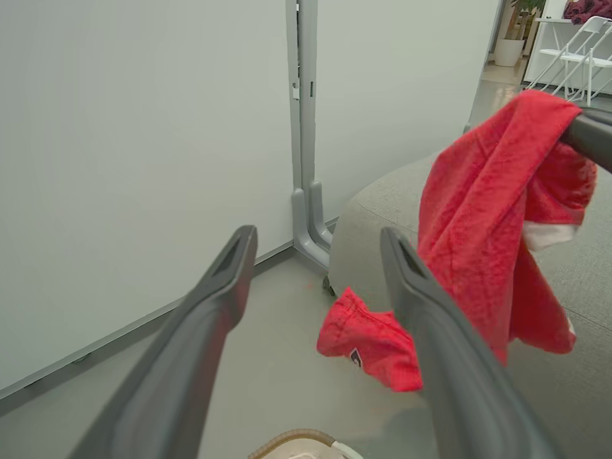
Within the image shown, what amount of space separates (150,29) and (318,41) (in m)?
0.37

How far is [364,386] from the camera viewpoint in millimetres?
631

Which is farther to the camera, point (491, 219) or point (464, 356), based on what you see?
point (491, 219)

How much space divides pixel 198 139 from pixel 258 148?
14.5cm

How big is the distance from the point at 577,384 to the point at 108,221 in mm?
742

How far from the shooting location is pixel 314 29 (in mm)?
672

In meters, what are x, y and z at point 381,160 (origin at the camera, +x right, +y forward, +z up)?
(0.262, 1.063, 0.237)

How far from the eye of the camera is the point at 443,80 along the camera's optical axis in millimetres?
1117

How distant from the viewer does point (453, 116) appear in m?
1.29

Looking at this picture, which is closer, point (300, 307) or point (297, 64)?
point (297, 64)

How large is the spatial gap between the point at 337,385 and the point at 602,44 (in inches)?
154.82

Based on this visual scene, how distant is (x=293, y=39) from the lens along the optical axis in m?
0.65

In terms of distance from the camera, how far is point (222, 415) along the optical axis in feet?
1.91

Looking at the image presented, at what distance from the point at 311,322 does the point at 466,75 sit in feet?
3.78

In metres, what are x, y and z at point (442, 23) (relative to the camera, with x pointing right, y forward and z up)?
(0.444, 0.967, 0.672)

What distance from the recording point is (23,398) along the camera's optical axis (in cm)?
59.4

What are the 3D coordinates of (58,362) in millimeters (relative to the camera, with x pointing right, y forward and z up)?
(-479, 596, -259)

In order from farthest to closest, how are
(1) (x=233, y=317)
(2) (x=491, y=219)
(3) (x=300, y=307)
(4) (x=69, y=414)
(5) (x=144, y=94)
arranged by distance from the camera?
(3) (x=300, y=307), (4) (x=69, y=414), (5) (x=144, y=94), (2) (x=491, y=219), (1) (x=233, y=317)

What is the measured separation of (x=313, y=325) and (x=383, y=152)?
625mm

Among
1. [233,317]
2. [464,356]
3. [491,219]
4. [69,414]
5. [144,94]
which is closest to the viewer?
[464,356]

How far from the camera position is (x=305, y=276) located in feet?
2.91

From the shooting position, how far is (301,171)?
2.720 feet

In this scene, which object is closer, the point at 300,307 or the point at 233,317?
the point at 233,317
